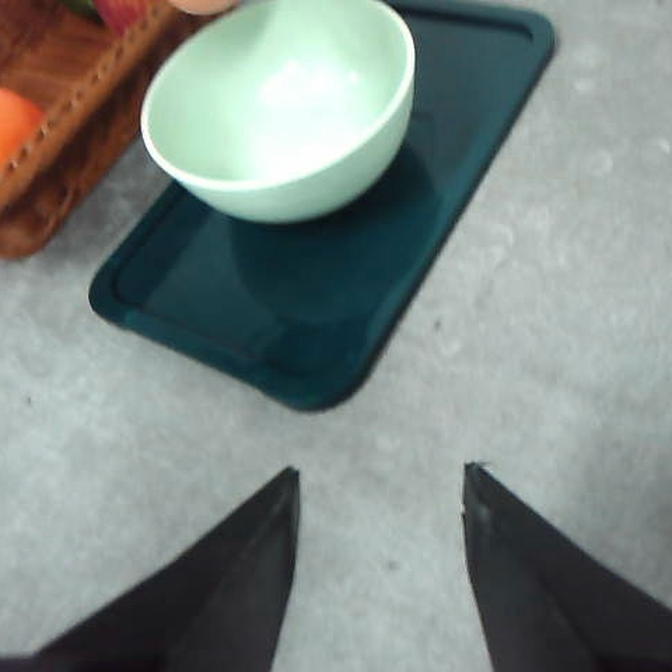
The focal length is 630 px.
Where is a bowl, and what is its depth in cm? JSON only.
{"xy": [277, 111], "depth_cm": 34.9}
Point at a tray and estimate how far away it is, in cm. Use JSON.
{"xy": [290, 308], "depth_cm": 30.5}
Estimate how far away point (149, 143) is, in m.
0.28
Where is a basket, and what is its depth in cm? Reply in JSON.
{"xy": [38, 34], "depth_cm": 45.3}
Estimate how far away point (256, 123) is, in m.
0.35
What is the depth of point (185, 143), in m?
0.31
